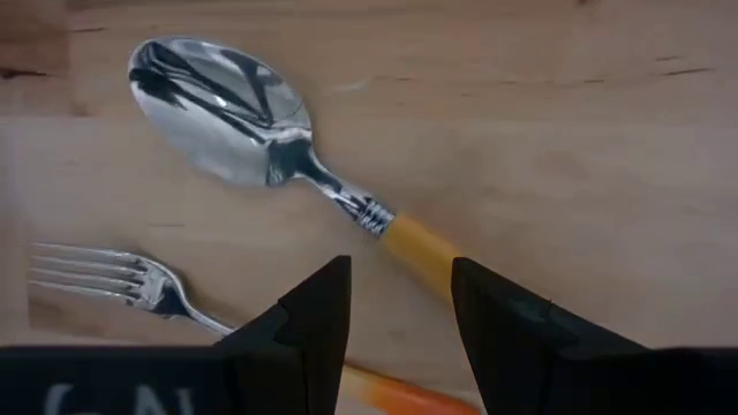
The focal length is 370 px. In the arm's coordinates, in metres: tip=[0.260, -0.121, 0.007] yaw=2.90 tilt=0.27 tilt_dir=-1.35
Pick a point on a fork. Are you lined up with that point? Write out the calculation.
Fork: at (155, 287)
Spot straight below the gripper: (407, 264)
Error right in the picture ≈ -0.098 m
Error up in the picture ≈ -0.014 m
Picture right, in the arm's axes = (cos(yaw), sin(yaw)) = (cos(2.90), sin(2.90)) = (-0.971, 0.239)
Picture up, in the arm's axes = (-sin(yaw), cos(yaw)) = (-0.239, -0.971)
Move = error right × picture right + error up × picture up = -0.098 × (-0.971, 0.239) + (-0.014) × (-0.239, -0.971) = (0.099, -0.010) m
Goal = tip + move = (0.260, -0.121) + (0.099, -0.010) = (0.359, -0.131) m
Distance to move = √(0.099² + (-0.010)²) = 0.100 m
Lined up (within 0.02 m)? 0.100 ≥ 0.02, so no
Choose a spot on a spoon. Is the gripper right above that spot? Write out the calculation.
Spoon: at (249, 133)
Spot straight below the gripper: (407, 264)
Error right in the picture ≈ -0.054 m
Error up in the picture ≈ 0.043 m
Picture right, in the arm's axes = (cos(yaw), sin(yaw)) = (cos(2.90), sin(2.90)) = (-0.971, 0.239)
Picture up, in the arm's axes = (-sin(yaw), cos(yaw)) = (-0.239, -0.971)
Move = error right × picture right + error up × picture up = -0.054 × (-0.971, 0.239) + 0.043 × (-0.239, -0.971) = (0.042, -0.055) m
Goal = tip + move = (0.260, -0.121) + (0.042, -0.055) = (0.302, -0.176) m
Distance to move = √(0.042² + (-0.055)²) = 0.069 m
Lined up (within 0.02 m)? 0.069 ≥ 0.02, so no
